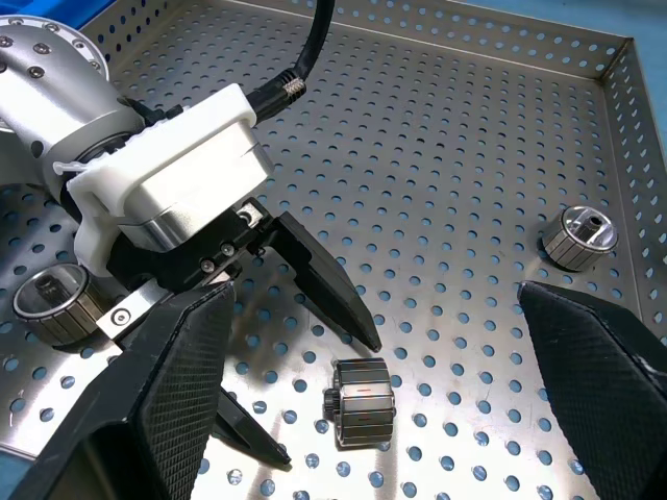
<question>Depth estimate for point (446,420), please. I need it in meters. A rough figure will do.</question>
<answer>approx. 0.20 meters</answer>
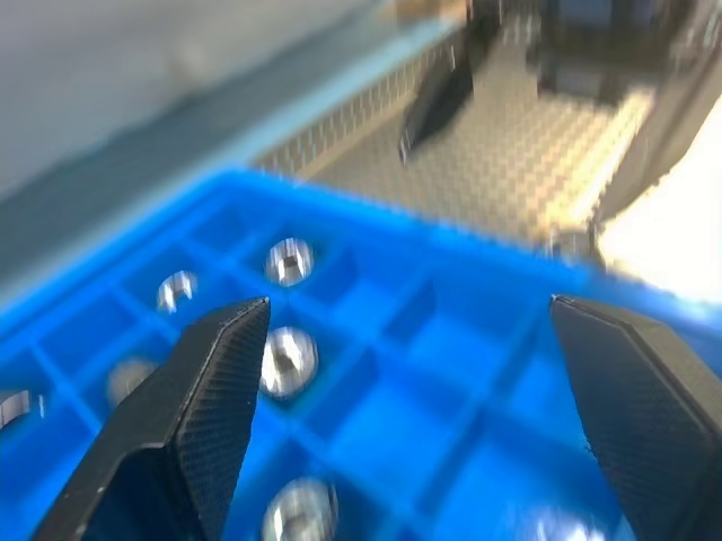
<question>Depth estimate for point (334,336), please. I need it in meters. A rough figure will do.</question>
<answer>approx. 0.22 meters</answer>
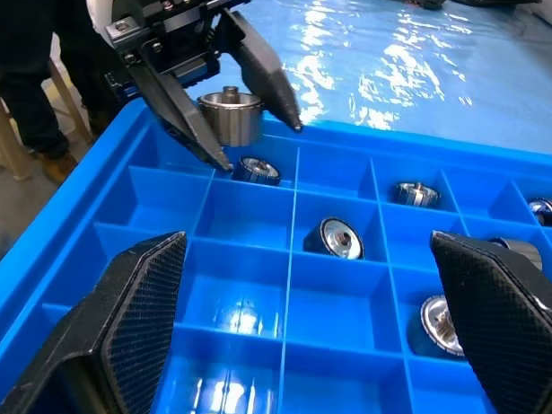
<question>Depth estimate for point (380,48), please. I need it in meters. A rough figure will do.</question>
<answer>approx. 0.53 meters</answer>
